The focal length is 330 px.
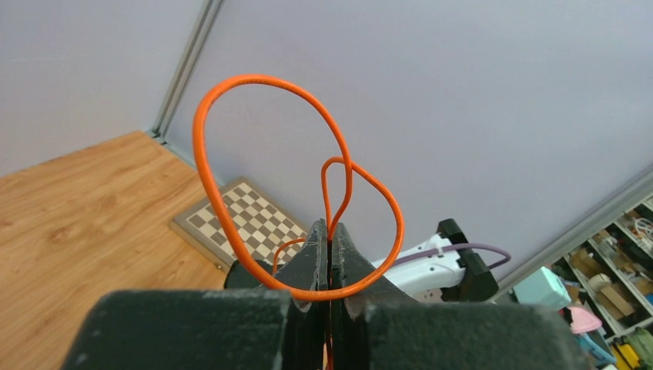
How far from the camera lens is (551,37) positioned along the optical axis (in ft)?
2.161

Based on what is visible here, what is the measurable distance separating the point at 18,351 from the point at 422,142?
0.805m

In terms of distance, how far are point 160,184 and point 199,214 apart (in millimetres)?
129

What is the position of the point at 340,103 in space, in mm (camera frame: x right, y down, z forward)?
(20, -207, 818)

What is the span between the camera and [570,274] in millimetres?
4696

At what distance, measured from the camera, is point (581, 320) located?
3.443 metres

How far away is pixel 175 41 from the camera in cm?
77.2

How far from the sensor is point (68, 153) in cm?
69.8

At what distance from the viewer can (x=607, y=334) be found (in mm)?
3889

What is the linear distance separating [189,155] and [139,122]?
0.160m

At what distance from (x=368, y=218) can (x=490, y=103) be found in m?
0.421

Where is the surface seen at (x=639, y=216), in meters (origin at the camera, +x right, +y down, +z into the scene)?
(4.239, 0.397, 4.545)

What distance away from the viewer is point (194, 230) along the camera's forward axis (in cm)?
71.9

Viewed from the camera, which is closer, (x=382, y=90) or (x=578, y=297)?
(x=382, y=90)

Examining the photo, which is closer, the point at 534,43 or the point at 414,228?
the point at 534,43

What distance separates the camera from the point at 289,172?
0.929 meters

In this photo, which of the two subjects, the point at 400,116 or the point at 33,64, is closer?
the point at 33,64

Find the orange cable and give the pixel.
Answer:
(202,146)
